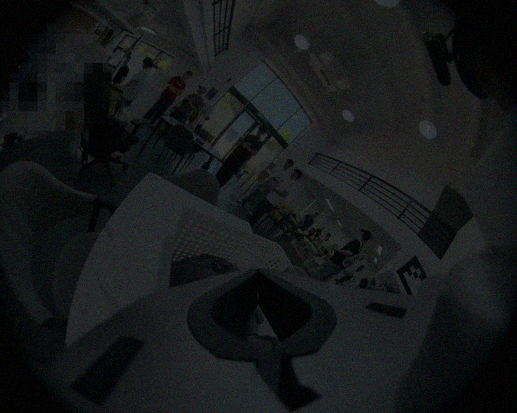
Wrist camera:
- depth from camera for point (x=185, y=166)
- 8.1 ft
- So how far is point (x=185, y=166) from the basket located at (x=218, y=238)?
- 9.3 ft
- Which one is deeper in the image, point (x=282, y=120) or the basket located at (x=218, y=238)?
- point (x=282, y=120)
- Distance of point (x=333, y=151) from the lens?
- 15.9 ft
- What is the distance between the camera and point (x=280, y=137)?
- 16.2 ft
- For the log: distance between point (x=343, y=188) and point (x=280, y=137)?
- 11.0 ft
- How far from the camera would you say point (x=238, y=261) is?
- 1.3 ft
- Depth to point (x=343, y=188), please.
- 12.7 ft
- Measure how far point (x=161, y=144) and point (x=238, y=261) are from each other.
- 10.7 ft
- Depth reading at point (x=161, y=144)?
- 7.3 ft
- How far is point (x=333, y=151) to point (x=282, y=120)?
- 8.7 ft
